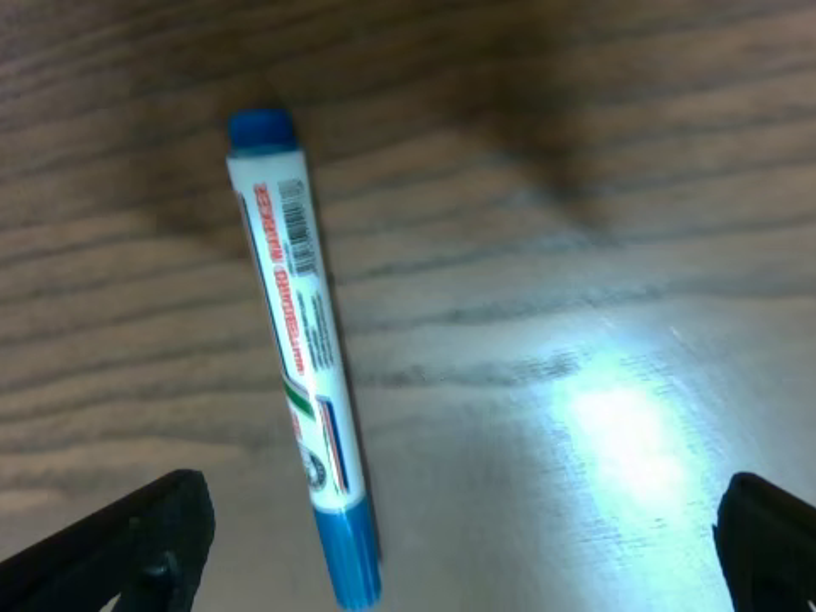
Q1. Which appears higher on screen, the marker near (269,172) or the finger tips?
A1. The marker near (269,172).

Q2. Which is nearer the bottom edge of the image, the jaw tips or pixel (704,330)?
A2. The jaw tips.

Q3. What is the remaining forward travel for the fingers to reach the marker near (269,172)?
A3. Roughly 4 cm.

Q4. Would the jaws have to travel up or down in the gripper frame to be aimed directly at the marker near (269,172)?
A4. Up.

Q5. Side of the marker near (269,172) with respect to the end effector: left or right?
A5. Left.

